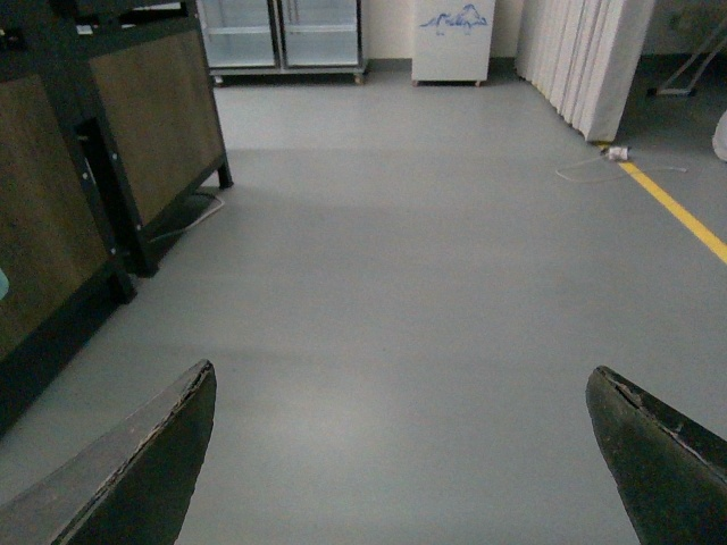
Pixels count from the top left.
Query: Checking: how far is point (209, 416) from my camera right now? In inches, please. Tell me briefly.
Result: Point (209, 416) sits about 3.7 inches away.
Query: Is point (56, 75) in front of point (688, 447), as seen from the camera? Yes or no?
Result: No.
Query: What is the depth value of point (180, 517)? In inches, please. Tell me briefly.
Result: It's about 3.3 inches away.
